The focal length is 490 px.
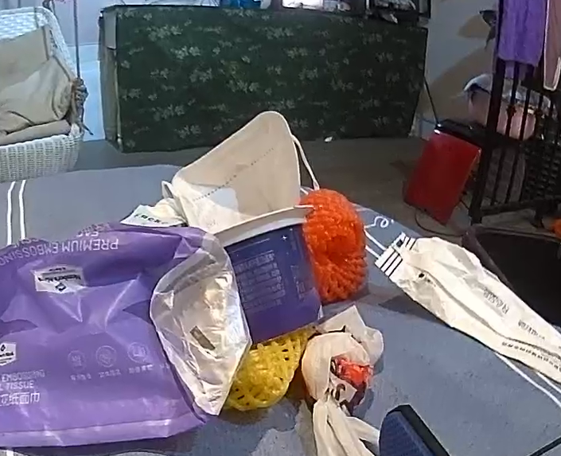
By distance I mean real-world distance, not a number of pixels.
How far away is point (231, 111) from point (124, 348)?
2346mm

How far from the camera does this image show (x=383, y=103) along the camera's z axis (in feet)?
9.483

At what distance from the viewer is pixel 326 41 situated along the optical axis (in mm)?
2574

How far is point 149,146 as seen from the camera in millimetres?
2329

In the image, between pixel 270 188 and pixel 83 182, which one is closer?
pixel 270 188

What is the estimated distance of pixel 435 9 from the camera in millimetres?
2820

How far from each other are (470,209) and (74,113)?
1348 millimetres

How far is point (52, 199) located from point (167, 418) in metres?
0.362

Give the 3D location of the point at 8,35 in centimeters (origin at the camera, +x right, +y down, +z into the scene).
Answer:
(-99.1, -76.9, 155.0)

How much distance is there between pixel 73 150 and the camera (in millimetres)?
1348

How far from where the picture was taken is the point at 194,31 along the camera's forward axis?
2.223 metres

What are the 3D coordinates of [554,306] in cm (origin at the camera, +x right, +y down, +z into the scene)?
(39.7, 9.9, 61.4)

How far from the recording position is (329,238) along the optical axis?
324mm

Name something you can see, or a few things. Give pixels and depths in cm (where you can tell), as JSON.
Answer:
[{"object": "white face mask", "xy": [246, 179], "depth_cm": 38.0}, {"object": "purple cup", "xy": [274, 274], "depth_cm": 24.0}, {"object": "yellow foam net", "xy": [262, 378]}, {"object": "purple tissue pack", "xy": [71, 338], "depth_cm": 20.2}]

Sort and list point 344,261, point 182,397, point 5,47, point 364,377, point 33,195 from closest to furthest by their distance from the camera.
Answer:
point 182,397, point 364,377, point 344,261, point 33,195, point 5,47

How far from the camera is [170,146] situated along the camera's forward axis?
7.782 feet

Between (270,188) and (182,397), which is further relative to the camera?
(270,188)

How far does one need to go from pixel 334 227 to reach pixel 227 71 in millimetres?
2207
